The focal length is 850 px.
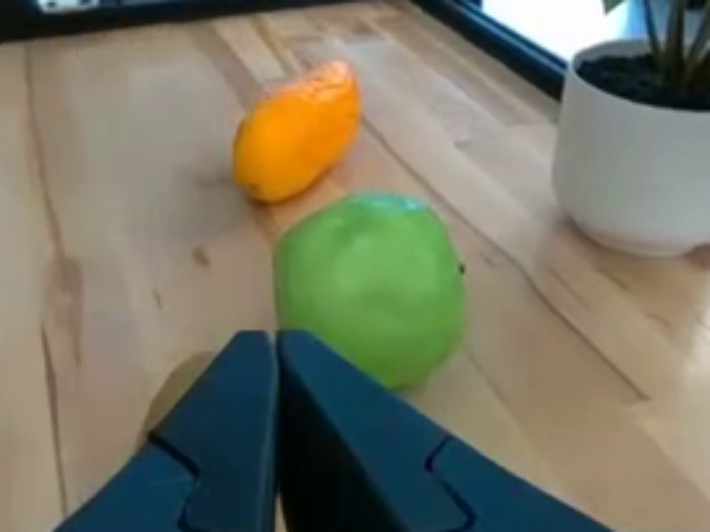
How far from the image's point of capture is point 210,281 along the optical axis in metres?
0.41

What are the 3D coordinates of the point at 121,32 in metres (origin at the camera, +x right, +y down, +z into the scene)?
(-0.201, -0.202, 0.709)

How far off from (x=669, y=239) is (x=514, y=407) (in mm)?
134

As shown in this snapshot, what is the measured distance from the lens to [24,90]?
0.60 m

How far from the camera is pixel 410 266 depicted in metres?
0.32

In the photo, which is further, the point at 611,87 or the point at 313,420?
the point at 611,87

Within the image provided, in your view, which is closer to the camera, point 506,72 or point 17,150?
point 17,150

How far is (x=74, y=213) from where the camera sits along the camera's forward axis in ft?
1.50

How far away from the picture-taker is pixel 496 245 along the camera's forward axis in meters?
0.45

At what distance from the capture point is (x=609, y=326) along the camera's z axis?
15.85 inches

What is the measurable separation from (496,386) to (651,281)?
115 millimetres

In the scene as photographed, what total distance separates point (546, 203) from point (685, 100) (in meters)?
0.09

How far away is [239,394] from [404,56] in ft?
2.02

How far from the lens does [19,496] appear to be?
11.70 inches

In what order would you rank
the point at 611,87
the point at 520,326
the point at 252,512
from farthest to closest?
1. the point at 611,87
2. the point at 520,326
3. the point at 252,512

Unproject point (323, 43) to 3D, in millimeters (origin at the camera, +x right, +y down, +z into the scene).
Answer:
(-27, -181, 692)

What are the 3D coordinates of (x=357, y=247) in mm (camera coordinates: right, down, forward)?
(0, -7, 319)

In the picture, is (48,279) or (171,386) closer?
(171,386)

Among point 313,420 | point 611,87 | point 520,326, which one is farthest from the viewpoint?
point 611,87

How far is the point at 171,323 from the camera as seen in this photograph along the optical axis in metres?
0.39

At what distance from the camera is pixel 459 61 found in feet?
2.18

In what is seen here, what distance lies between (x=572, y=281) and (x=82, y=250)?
0.24 meters
